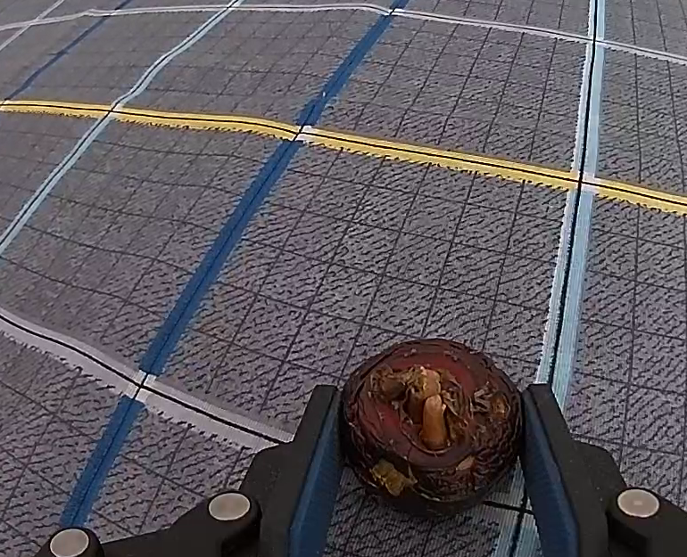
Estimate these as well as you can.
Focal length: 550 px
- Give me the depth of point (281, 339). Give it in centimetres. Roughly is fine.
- 15 cm.
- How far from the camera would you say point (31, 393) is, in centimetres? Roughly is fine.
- 15 cm.
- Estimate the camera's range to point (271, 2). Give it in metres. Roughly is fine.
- 0.29 m.
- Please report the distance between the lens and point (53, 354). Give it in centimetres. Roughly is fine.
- 15 cm.
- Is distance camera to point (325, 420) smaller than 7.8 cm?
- No.
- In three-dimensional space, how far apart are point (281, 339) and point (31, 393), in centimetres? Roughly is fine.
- 8 cm.
